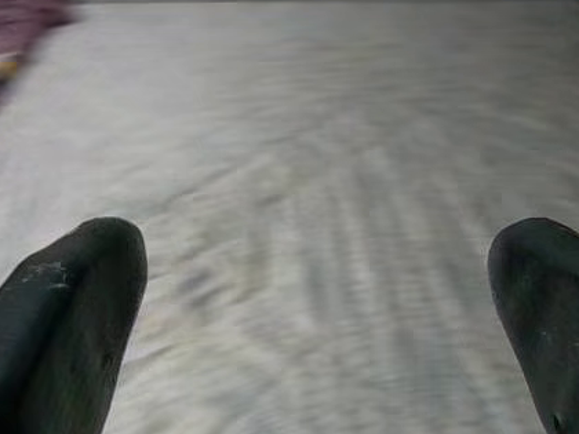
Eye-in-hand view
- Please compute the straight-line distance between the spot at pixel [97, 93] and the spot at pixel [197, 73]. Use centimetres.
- 17.3 centimetres
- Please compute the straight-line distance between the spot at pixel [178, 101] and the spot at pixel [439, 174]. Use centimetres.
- 42.4 centimetres
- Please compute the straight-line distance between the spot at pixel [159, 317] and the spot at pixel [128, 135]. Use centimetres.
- 36.3 centimetres
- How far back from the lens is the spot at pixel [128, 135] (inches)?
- 32.0 inches
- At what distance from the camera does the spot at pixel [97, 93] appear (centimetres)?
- 91.4 centimetres
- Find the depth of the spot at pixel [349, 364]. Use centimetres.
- 49.7 centimetres
